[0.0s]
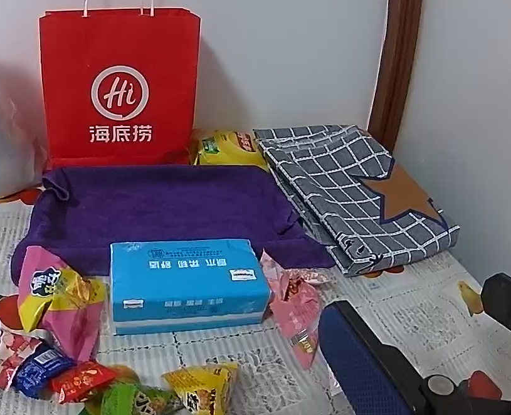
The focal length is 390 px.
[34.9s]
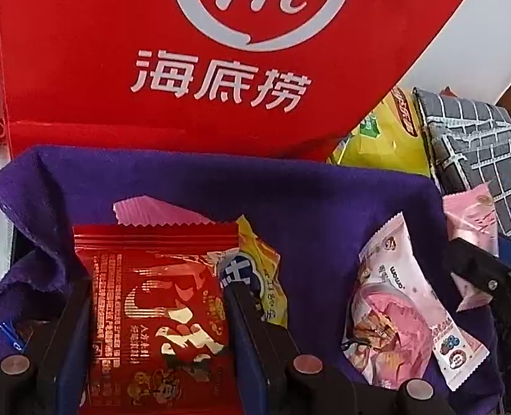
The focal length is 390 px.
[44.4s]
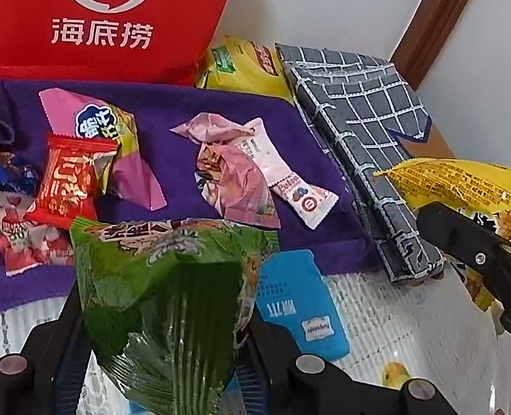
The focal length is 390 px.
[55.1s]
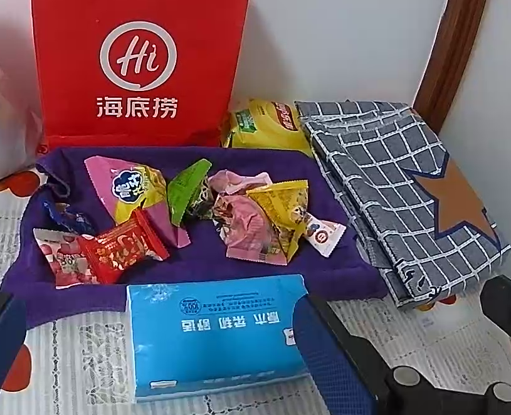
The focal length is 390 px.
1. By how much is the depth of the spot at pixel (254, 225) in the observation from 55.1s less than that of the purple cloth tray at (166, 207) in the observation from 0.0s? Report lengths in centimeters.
17.0 cm
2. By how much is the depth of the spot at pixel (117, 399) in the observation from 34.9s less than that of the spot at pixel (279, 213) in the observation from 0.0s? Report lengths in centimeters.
45.8 cm
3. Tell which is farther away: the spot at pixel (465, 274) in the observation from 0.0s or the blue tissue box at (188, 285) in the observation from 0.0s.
The spot at pixel (465, 274) in the observation from 0.0s
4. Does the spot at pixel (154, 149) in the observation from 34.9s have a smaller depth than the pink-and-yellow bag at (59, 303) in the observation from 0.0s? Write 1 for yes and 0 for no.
1
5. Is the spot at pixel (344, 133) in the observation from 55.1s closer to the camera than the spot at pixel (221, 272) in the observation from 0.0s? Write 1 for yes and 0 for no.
0
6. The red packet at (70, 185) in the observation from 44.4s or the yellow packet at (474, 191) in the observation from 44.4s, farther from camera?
The red packet
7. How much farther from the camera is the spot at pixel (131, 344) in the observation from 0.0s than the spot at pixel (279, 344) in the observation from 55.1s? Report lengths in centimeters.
6.5 cm
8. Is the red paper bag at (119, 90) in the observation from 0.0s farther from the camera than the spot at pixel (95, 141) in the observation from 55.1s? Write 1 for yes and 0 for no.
1
